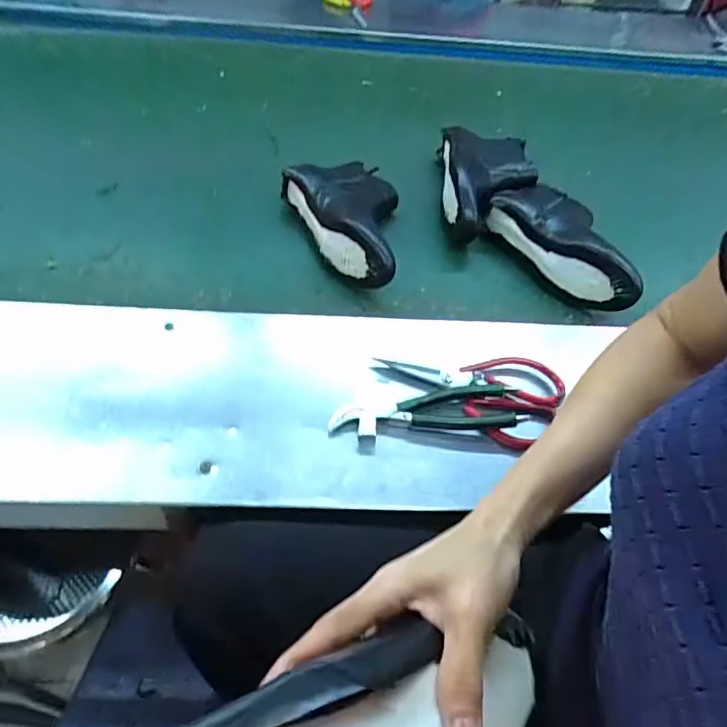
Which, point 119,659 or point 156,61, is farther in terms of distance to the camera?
point 156,61

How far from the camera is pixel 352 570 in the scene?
0.49 m

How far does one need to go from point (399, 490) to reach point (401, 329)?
0.19 m

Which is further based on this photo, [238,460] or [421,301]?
[421,301]

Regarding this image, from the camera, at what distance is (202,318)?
1.951 ft

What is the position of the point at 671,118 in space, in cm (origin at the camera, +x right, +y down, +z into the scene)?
(63.7, -50.7, 108.0)

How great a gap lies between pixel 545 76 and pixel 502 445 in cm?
89.8

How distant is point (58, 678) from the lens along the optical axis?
3.369 ft

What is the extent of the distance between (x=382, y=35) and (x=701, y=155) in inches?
28.19

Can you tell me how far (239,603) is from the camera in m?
0.48

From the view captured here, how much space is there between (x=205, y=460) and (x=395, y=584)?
26.9cm

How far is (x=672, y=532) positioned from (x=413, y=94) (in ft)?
3.47

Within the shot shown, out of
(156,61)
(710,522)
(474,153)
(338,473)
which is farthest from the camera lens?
(156,61)

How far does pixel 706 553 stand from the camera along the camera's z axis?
0.20m

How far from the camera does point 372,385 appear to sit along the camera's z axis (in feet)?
1.82

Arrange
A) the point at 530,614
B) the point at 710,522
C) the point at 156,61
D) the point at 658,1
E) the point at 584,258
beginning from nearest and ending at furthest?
1. the point at 710,522
2. the point at 530,614
3. the point at 584,258
4. the point at 156,61
5. the point at 658,1

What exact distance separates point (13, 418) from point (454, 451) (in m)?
0.43

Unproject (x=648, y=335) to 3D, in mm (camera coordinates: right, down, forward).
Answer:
(202, -20, 371)

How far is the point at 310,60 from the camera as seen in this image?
1.04 m

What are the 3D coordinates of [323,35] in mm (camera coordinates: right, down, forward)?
(-80, -655, 1042)

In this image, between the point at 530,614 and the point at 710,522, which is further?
the point at 530,614

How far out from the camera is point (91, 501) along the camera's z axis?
466 mm

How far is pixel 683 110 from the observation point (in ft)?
3.52
